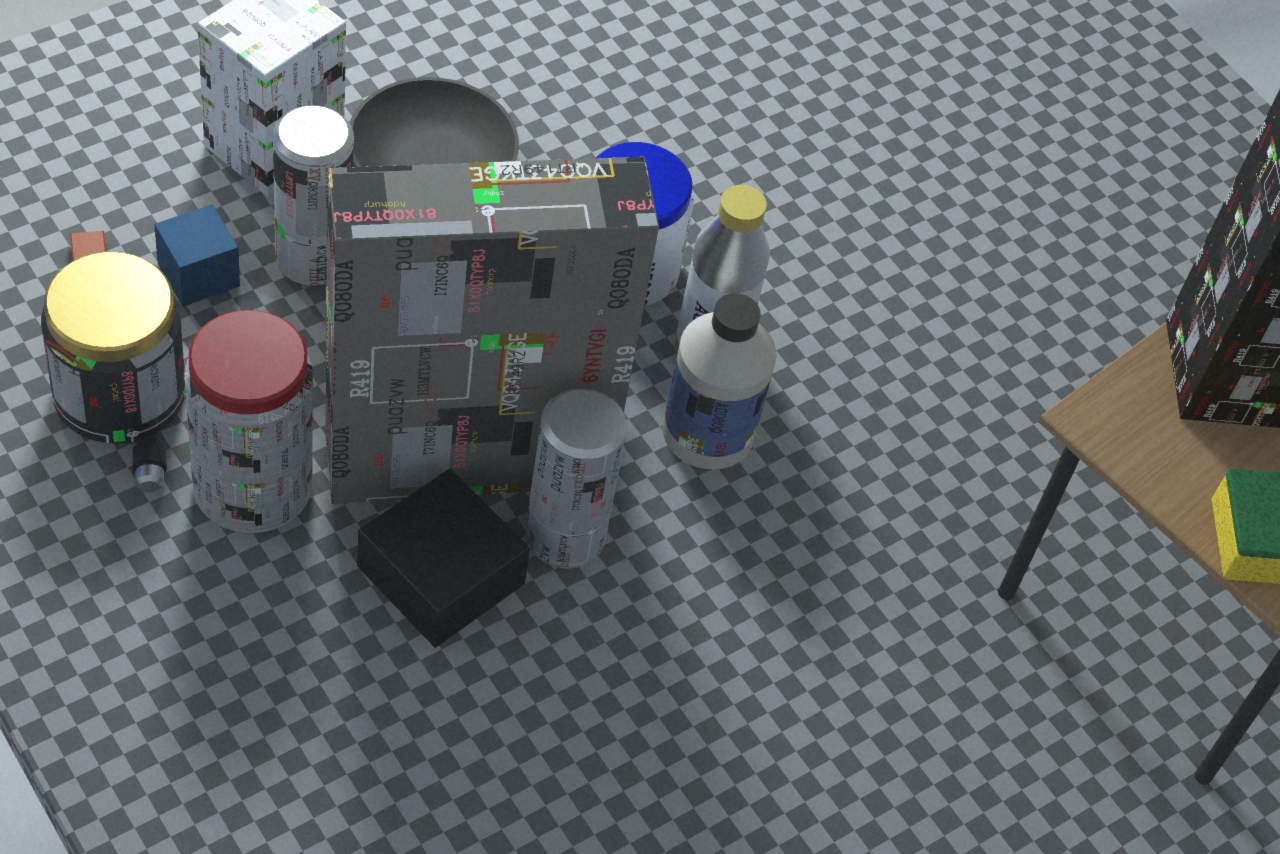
The box at [475, 313] is at a depth of 136 cm.
Pixel [742, 275] lies at a distance from the box at [475, 313] of about 23 cm.
The depth of the block at [197, 255] is 155 cm.
Going straight from pixel [651, 332] to the block at [197, 255] covers 32 cm.
